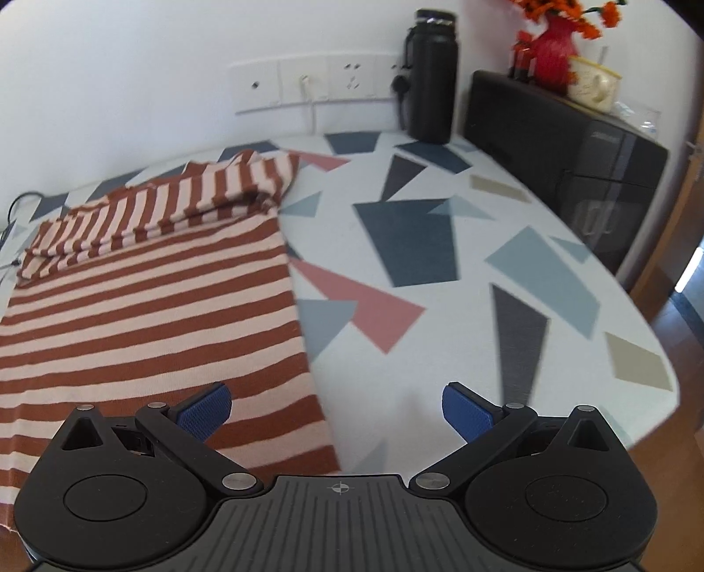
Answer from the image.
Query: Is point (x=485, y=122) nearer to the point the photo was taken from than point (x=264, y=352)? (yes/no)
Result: No
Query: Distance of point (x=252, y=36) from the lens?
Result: Approximately 40.9 cm
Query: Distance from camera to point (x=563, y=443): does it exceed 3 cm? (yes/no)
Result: Yes
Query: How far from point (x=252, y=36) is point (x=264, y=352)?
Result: Approximately 53.5 cm
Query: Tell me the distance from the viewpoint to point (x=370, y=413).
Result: Approximately 19.6 cm
